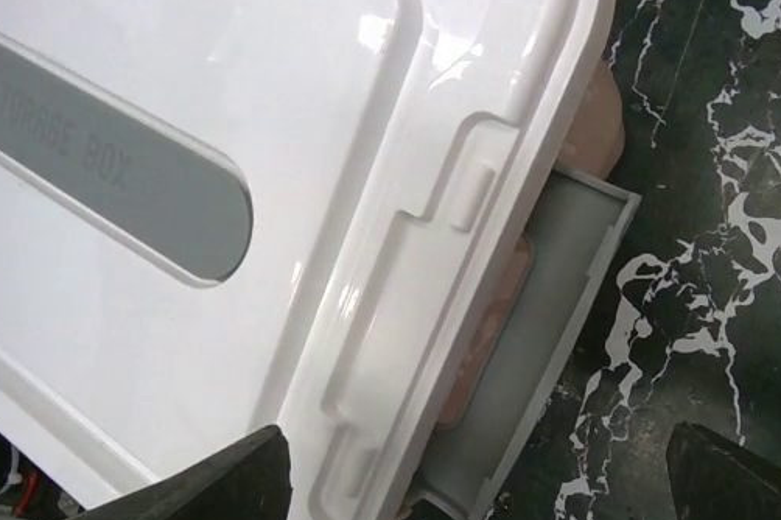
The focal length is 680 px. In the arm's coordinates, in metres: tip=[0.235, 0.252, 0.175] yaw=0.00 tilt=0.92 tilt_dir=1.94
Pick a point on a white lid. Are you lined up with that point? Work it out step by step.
White lid: pixel (358, 94)
Going straight down, the gripper lands at: (522, 408)
Offset right in the picture ≈ -0.025 m
Offset up in the picture ≈ 0.078 m
Picture right, in the arm's axes = (cos(yaw), sin(yaw)) = (cos(0.00), sin(0.00)) = (1.000, 0.000)
Picture up, in the arm's axes = (-sin(yaw), cos(yaw)) = (0.000, 1.000)
Move = offset right * picture right + offset up * picture up = -0.025 * (1.000, 0.000) + 0.078 * (0.000, 1.000) = (-0.025, 0.078) m
Target = tip + move = (0.235, 0.252) + (-0.025, 0.078) = (0.210, 0.330) m
Distance to move = sqrt((-0.025)^2 + 0.078^2) = 0.082 m
Lined up (within 0.02 m)? 0.082 >= 0.02, so no
